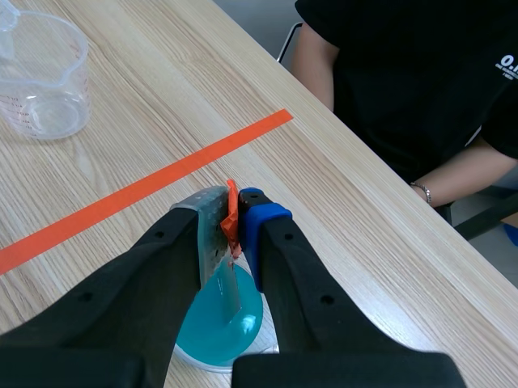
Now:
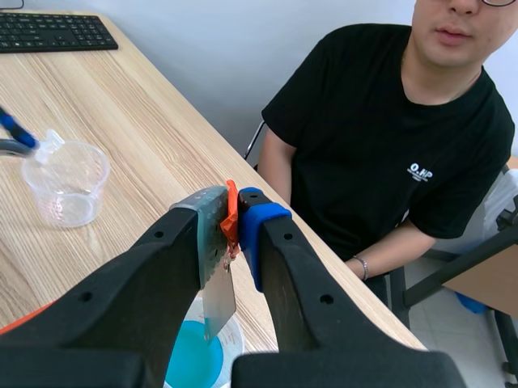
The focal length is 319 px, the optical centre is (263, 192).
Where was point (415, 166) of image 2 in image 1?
[508, 59]
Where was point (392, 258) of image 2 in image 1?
[459, 185]
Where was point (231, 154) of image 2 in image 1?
[260, 54]
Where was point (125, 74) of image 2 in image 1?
out of view
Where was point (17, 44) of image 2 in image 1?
out of view
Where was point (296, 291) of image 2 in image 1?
on the gripper
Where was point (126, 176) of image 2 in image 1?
[123, 78]
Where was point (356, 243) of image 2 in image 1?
[414, 168]
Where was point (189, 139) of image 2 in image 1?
[204, 34]
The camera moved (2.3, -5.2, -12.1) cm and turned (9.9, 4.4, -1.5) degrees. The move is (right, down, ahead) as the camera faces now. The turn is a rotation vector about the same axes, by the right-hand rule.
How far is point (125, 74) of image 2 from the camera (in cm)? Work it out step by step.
Match in image 1: out of view, so can't triangulate
Estimated depth ~ 67.1 cm
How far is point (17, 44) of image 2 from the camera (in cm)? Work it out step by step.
Match in image 1: out of view, so can't triangulate
Estimated depth ~ 59.1 cm
